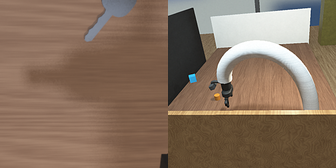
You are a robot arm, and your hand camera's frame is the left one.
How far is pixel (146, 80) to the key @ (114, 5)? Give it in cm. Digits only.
7.1
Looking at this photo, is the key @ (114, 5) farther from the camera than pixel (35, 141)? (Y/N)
N
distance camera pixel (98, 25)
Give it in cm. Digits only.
19.6
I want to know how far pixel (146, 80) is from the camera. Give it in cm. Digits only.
21.7
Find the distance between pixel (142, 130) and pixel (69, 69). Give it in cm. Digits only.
9.3
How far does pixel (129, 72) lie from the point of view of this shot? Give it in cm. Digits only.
21.4
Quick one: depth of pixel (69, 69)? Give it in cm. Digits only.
21.1
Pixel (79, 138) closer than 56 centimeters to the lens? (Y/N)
Y
